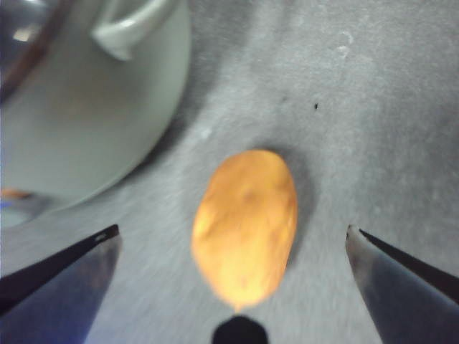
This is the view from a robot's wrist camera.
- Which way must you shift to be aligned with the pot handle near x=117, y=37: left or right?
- Left.
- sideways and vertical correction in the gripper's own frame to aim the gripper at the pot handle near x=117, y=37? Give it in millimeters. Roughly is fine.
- Left 54 mm, then up 76 mm.
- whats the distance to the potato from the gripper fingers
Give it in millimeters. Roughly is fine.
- Around 45 mm.
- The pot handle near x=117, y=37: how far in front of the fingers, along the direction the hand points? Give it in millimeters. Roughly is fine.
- Around 48 mm.
